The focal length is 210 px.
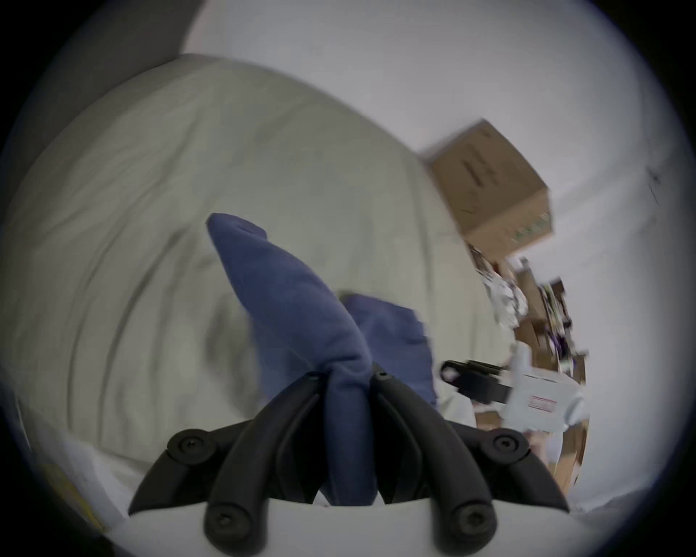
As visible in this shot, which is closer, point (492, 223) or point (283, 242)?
point (283, 242)

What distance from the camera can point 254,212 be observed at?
0.285m

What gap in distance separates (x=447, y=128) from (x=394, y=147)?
359 mm

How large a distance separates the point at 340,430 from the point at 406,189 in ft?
2.659

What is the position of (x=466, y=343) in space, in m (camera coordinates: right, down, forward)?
(0.375, 0.203, 0.565)

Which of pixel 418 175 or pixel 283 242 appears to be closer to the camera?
pixel 283 242

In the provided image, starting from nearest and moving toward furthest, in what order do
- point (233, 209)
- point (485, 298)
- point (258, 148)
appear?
1. point (233, 209)
2. point (258, 148)
3. point (485, 298)

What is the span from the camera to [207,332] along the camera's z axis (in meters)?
0.190

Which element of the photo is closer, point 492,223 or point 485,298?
point 492,223

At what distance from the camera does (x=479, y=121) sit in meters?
0.799

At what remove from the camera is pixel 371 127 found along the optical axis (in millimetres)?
875

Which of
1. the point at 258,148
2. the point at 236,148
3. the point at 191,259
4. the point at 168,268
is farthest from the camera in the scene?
the point at 258,148

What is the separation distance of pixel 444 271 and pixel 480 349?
32.5 cm

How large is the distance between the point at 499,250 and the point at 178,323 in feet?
4.538

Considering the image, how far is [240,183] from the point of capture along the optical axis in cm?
28.6

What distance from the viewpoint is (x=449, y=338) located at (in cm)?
50.3

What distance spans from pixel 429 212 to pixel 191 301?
0.849m

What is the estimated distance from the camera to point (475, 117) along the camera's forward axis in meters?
0.784

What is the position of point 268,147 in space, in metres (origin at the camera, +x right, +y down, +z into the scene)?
(-0.168, -0.279, 0.357)

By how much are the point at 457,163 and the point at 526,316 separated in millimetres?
1364

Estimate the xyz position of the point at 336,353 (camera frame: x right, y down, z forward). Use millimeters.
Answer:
(-5, 34, 91)

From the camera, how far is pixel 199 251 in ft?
0.704

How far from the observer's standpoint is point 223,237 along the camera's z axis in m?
0.107
